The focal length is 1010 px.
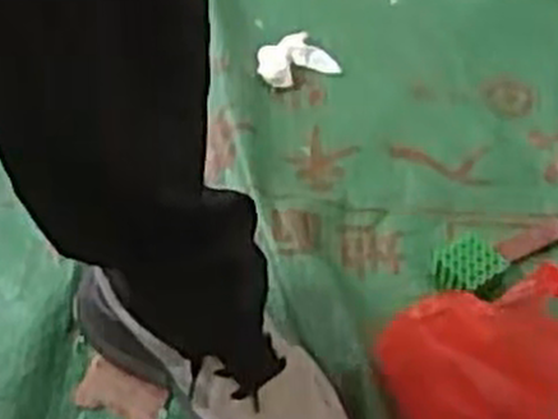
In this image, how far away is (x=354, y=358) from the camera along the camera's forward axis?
2.679 feet

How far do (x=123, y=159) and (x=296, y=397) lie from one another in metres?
0.22

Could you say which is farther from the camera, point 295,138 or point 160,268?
point 295,138

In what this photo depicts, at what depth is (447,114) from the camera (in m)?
1.05

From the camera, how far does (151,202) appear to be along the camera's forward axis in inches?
27.23

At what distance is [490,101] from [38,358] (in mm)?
540

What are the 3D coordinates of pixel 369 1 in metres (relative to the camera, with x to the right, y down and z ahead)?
(0.102, -0.235, 1.151)

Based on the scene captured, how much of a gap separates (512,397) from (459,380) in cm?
3.9

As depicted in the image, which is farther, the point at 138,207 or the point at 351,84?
the point at 351,84

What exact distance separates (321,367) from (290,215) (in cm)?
15.6

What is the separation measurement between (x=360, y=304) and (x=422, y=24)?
1.334 feet

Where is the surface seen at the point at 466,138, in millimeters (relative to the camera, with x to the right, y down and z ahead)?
(188, -71, 1030)

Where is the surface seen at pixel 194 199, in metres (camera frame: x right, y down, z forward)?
(-0.059, -0.007, 0.706)

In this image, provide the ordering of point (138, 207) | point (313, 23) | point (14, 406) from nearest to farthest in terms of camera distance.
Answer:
1. point (138, 207)
2. point (14, 406)
3. point (313, 23)

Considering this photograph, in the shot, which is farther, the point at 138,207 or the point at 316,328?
the point at 316,328

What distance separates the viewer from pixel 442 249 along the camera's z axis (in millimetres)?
911

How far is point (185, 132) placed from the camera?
0.71 meters

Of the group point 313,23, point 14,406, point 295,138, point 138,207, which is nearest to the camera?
point 138,207

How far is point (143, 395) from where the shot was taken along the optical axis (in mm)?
806

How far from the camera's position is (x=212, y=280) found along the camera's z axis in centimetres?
71.0

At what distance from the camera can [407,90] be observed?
1.07 metres

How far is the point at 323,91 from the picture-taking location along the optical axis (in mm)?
1046

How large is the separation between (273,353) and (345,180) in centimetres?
25.7
